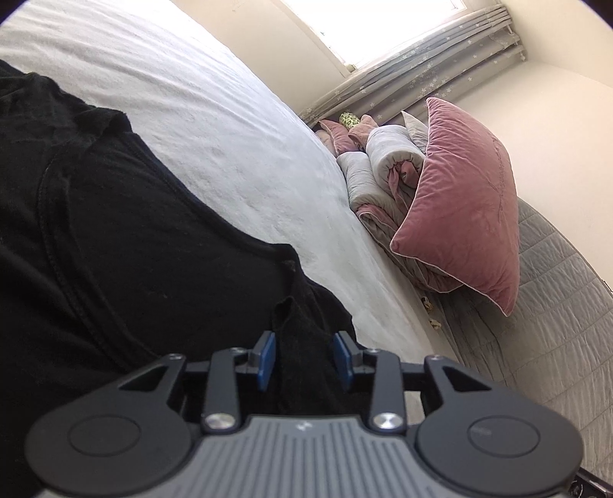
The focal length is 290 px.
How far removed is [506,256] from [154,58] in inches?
32.57

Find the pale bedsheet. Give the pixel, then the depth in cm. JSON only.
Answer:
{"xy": [199, 114], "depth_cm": 28.0}

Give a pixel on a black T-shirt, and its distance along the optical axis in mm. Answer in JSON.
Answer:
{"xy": [127, 214], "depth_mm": 124}

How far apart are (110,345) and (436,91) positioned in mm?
2548

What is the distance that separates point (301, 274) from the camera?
0.786 feet

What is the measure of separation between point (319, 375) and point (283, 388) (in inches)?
1.48

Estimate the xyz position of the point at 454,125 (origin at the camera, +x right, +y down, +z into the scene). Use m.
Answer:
(0.457, -0.442, 0.706)

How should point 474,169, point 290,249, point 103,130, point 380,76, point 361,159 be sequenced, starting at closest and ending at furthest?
point 103,130 < point 290,249 < point 474,169 < point 361,159 < point 380,76

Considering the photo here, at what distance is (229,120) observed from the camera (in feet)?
1.163

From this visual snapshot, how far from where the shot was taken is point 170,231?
0.147 meters

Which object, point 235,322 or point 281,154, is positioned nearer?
point 235,322

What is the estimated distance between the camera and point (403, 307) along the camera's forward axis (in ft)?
1.826

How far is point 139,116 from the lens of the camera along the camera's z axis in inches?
7.12

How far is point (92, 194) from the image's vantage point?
108mm

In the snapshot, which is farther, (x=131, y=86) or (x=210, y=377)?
(x=131, y=86)

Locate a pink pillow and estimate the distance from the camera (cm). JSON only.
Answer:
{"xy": [464, 199], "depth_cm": 60.9}

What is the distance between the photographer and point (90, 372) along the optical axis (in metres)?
0.073

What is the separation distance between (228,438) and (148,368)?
4.1 cm

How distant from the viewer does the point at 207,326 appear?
0.134 meters

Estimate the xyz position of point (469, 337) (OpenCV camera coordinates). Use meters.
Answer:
(0.537, 0.220, 0.806)
